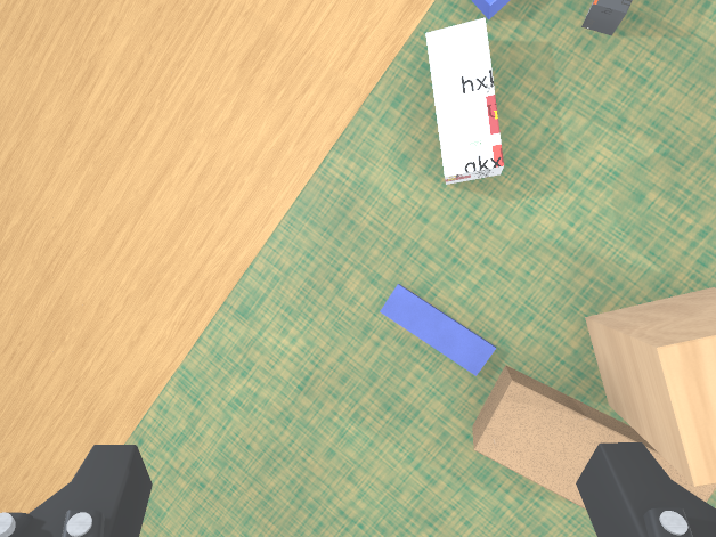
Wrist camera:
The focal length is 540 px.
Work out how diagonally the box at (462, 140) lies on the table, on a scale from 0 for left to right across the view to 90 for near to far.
82°.
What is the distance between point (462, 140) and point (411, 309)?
5 inches.
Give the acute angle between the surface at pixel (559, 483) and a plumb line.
90°.
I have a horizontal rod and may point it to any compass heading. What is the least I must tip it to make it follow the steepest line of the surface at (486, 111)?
0°.
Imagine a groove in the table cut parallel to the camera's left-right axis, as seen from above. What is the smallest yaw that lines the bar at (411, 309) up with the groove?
33°.
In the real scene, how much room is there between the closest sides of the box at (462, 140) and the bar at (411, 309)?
3 inches.
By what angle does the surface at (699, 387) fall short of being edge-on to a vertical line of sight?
90°.
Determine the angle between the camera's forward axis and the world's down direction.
11°.
